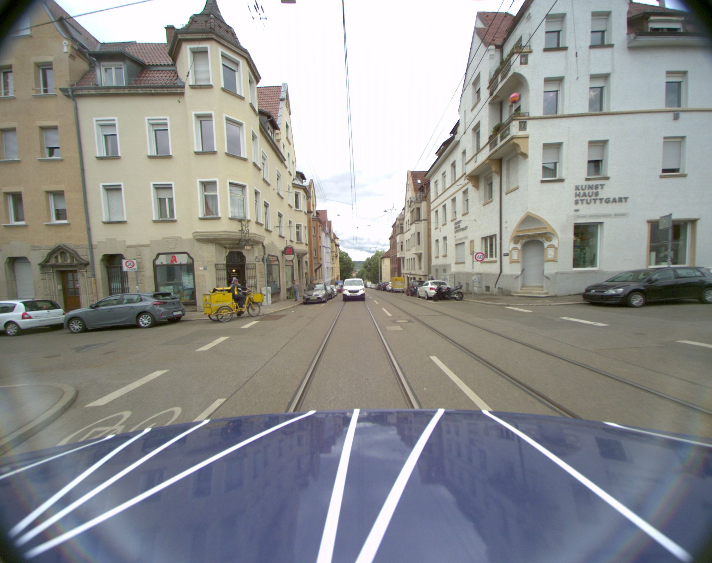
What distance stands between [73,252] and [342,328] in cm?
1528

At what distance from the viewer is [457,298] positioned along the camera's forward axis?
16116mm

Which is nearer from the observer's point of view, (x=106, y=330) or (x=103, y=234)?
(x=106, y=330)

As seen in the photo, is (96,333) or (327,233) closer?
(96,333)

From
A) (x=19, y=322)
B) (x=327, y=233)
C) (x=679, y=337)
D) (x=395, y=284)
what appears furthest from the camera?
(x=327, y=233)

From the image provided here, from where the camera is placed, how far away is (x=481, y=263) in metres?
15.5

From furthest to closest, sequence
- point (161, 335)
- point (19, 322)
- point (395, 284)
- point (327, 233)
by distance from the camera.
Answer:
point (327, 233)
point (395, 284)
point (19, 322)
point (161, 335)

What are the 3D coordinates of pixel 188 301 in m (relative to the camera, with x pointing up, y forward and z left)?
(-0.95, 13.47, 9.09)

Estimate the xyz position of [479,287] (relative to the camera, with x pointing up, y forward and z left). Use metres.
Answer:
(-0.20, 17.88, -8.75)

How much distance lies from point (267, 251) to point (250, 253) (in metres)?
2.33

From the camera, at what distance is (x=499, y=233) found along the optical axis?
15.6m

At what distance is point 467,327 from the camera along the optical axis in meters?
8.36

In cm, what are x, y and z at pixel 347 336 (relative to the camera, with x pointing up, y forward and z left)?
(-157, 753, 31)

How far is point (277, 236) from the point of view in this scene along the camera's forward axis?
19202mm

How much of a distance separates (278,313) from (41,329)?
925cm

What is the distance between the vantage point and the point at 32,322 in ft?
32.6

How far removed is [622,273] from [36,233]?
99.9 feet

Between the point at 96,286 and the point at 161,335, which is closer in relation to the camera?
the point at 161,335

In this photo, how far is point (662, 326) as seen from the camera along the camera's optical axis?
23.1 ft

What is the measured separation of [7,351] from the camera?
768 cm

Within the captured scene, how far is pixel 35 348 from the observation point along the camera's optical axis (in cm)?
782

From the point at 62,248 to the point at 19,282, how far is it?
139 inches

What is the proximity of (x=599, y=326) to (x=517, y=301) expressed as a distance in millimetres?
5744
